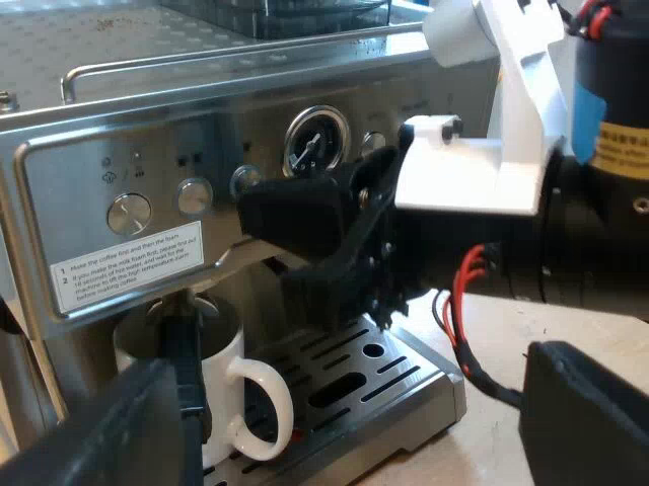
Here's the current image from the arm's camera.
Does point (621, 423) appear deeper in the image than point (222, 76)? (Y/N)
N
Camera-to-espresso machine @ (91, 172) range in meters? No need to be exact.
Roughly 0.24 meters.
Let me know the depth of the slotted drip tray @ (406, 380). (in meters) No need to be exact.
The depth is 0.50 meters.
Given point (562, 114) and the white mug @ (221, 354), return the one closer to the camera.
Point (562, 114).
